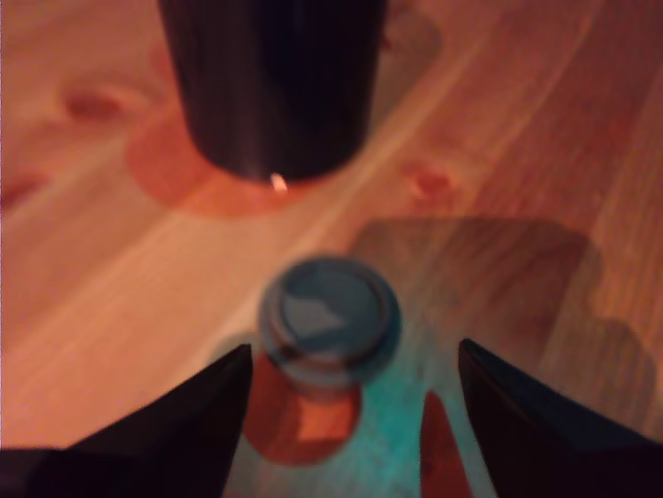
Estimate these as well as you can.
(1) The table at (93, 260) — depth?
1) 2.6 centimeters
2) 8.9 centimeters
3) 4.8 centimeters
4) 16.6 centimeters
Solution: 4
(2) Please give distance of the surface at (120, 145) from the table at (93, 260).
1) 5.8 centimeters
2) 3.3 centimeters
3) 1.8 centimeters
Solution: 1
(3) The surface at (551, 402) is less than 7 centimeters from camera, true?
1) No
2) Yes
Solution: 1
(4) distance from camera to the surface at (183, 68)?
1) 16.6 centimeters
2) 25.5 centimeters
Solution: 1
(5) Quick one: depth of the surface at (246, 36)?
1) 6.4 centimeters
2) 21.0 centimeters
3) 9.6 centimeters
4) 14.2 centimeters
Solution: 4
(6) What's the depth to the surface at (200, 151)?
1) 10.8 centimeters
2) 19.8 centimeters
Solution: 2
